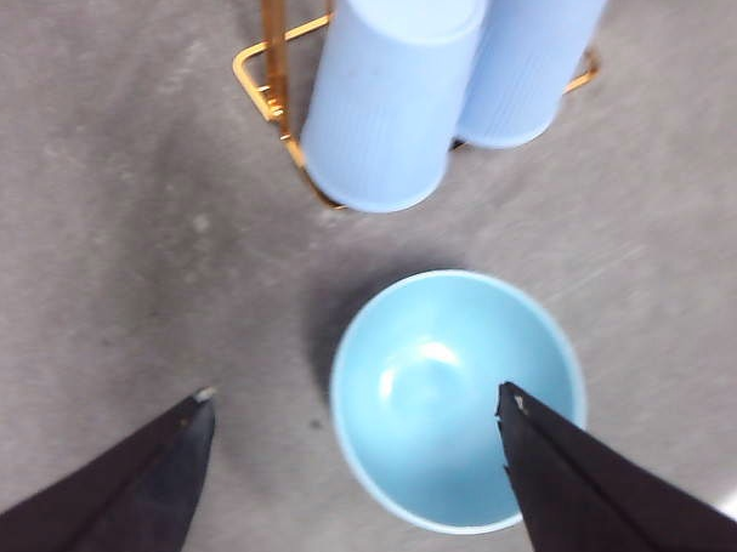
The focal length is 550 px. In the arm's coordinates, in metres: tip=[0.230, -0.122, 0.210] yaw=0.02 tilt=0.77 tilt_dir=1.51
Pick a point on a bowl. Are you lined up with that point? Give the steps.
Bowl: pixel (427, 353)
Spot straight below the gripper: (334, 465)
Gap right in the image ≈ 0.053 m
Gap up in the image ≈ 0.059 m
Image right, in the arm's axes = (cos(yaw), sin(yaw)) = (cos(0.02), sin(0.02)) = (1.000, 0.020)
Image up, in the arm's axes = (-sin(yaw), cos(yaw)) = (-0.020, 1.000)
Move = gap right × image right + gap up × image up = 0.053 × (1.000, 0.020) + 0.059 × (-0.020, 1.000) = (0.052, 0.060) m
New position = tip + move = (0.230, -0.122) + (0.052, 0.060) = (0.282, -0.062) m
Length of the move = √(0.052² + 0.060²) = 0.079 m
Lined up (within 0.02 m)? 0.079 ≥ 0.02, so no
